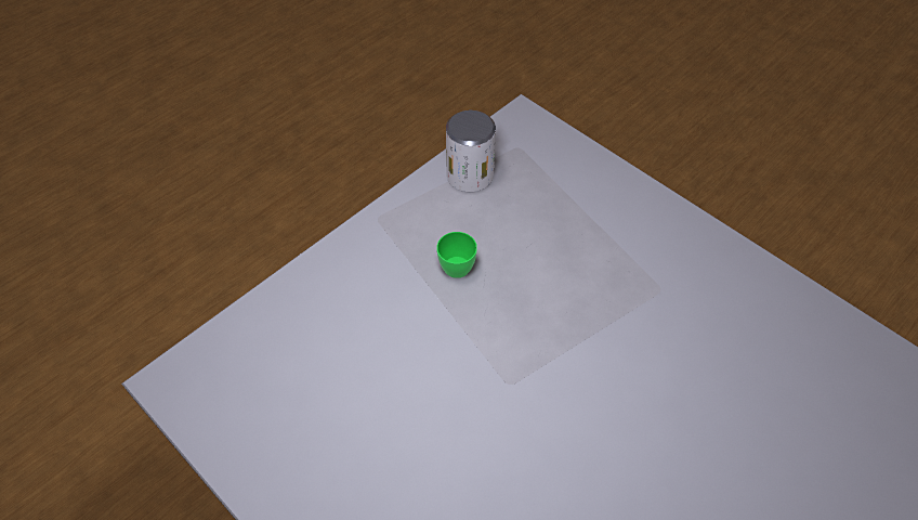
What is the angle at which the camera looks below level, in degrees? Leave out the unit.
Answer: 54
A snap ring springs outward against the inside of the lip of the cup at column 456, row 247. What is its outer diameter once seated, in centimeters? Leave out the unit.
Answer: 5.4
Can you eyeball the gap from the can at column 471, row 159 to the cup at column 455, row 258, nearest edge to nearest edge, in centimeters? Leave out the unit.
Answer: 11.5
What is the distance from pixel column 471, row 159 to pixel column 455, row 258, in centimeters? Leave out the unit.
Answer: 14.9
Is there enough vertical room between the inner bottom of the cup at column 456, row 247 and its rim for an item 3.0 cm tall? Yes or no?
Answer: yes
